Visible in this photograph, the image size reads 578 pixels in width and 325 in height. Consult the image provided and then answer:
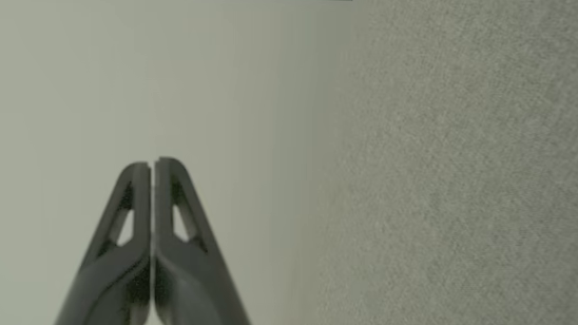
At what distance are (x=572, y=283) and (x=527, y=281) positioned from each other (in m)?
0.018

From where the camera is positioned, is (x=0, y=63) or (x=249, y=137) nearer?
(x=0, y=63)

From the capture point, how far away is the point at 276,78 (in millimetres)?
760

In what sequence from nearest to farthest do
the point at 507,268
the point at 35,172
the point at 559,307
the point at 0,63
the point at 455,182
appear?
1. the point at 559,307
2. the point at 507,268
3. the point at 455,182
4. the point at 0,63
5. the point at 35,172

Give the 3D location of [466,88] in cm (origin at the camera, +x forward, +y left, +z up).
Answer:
(24.3, -7.2, 3.2)

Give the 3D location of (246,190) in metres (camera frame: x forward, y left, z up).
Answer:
(0.843, 0.069, -0.044)

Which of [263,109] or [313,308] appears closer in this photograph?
[313,308]

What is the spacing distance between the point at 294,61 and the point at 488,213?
55.5 cm

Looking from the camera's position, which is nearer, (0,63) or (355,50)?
(355,50)

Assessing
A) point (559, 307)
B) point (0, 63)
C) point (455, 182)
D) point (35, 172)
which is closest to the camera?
point (559, 307)

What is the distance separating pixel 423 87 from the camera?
0.277m

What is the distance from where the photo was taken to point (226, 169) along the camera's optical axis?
2.681 ft

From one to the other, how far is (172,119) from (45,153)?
0.668 feet

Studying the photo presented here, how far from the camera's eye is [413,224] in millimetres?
279

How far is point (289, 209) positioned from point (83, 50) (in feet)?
1.346

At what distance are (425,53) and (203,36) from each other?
480mm

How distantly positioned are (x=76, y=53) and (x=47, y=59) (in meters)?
0.042

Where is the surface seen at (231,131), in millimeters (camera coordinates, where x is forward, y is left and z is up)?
(787, 86, 47)

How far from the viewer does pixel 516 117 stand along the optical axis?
0.213m

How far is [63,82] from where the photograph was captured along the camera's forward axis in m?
0.687

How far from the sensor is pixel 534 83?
206mm

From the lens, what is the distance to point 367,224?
0.335 metres

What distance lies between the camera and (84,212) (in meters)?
0.799
